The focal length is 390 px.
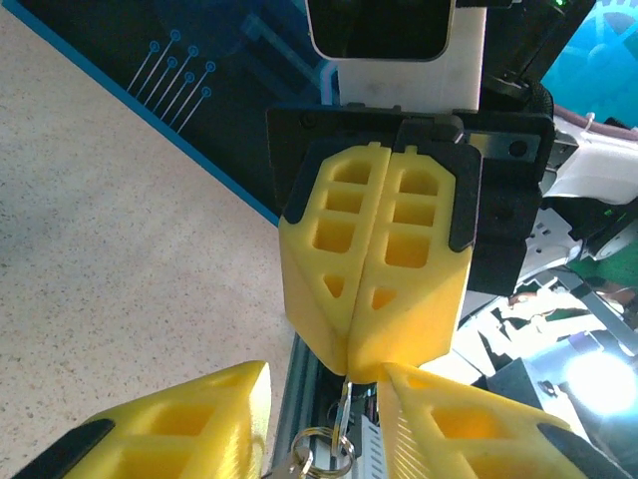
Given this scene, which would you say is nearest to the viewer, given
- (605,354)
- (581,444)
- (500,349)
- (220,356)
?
(581,444)

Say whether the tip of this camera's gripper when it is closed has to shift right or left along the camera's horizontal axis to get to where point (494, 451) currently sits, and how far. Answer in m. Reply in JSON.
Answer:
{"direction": "right", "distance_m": 0.025}

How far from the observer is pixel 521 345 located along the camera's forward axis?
1294mm

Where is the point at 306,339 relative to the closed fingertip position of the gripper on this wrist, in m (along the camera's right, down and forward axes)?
(-0.004, -0.008, 0.007)

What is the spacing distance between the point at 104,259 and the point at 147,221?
3.86 inches

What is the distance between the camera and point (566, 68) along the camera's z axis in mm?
621

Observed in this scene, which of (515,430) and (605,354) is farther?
(605,354)

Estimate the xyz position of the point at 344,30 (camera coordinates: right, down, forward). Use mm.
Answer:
(8, -65, 120)

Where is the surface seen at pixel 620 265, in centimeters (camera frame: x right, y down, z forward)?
(44.0, 3.9, 56.0)

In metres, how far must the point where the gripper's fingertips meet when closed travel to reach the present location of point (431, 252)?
0.040

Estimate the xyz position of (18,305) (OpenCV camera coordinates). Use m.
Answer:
(-0.238, 0.053, 0.304)

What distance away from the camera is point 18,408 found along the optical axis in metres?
0.259

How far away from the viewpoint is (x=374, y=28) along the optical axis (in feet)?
0.386

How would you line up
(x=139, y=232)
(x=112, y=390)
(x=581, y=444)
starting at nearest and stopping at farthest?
(x=581, y=444)
(x=112, y=390)
(x=139, y=232)

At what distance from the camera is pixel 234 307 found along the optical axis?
0.484 metres

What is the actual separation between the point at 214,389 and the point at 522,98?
0.200 metres

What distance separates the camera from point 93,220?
42.1 centimetres

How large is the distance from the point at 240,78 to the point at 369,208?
0.646m

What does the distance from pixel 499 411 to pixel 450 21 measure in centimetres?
10.4

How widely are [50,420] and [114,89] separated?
0.585 m

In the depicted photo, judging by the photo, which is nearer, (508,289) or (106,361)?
(508,289)

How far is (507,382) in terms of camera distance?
652 mm

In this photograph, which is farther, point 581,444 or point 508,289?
point 508,289

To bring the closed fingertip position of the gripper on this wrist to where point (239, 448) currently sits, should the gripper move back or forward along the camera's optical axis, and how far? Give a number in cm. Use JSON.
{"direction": "back", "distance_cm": 2.9}

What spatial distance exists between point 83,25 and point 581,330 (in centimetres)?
107.8

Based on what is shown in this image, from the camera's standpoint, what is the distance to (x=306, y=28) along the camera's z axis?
0.630 meters

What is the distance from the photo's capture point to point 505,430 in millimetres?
62
